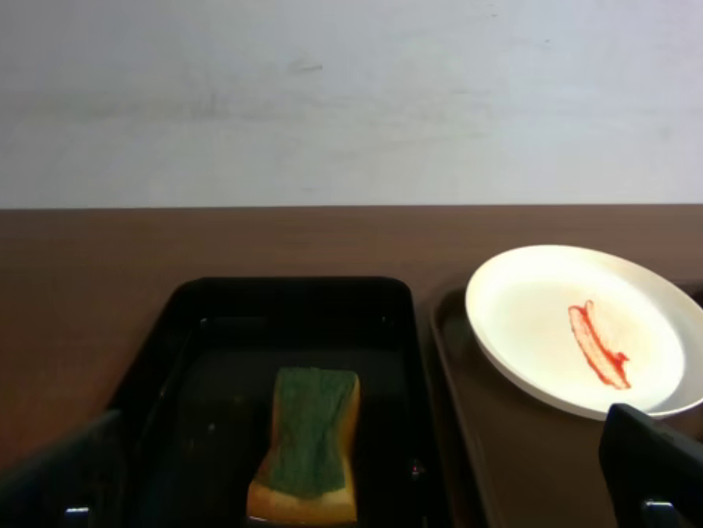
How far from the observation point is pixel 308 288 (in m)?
0.389

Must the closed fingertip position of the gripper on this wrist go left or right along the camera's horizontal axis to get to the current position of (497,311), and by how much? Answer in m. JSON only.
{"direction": "right", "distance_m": 0.115}

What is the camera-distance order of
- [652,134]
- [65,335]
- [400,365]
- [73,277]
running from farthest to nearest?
[652,134], [73,277], [65,335], [400,365]

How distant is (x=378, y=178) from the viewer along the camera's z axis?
2.001ft

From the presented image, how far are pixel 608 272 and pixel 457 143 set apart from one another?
0.255 meters

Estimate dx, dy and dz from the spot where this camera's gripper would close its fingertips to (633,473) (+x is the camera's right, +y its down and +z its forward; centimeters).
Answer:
(4.8, 0.3, -1.3)

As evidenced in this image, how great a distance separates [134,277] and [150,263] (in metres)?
0.029

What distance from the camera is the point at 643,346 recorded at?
0.354 m

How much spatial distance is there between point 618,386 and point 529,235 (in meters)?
0.248

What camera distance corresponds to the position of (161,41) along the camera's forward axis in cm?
53.1

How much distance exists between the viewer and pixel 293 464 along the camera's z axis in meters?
0.251

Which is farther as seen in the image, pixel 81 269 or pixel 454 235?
pixel 454 235

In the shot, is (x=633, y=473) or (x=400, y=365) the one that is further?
(x=400, y=365)

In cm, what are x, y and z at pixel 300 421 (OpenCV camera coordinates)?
(-2.9, 9.1, 27.4)

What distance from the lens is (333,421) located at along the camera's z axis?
0.275 m

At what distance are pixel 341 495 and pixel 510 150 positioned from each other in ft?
1.592

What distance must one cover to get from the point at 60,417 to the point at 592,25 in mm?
628

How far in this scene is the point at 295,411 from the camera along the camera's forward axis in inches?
11.04

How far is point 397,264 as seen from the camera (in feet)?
1.595

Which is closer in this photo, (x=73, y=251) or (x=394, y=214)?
(x=73, y=251)

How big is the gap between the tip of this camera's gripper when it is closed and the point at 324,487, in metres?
0.167

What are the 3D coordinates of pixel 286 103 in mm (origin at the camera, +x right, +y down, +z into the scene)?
(-76, -189, 564)

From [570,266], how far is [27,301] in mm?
490

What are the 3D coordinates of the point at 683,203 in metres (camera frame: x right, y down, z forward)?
(0.456, -0.084, 0.630)

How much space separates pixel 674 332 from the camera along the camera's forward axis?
0.358 metres

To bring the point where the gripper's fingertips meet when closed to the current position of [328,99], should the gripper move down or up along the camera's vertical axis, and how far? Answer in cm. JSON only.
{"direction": "up", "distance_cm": 22.8}

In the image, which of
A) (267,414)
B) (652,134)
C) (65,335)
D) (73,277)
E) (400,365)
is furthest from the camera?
(652,134)
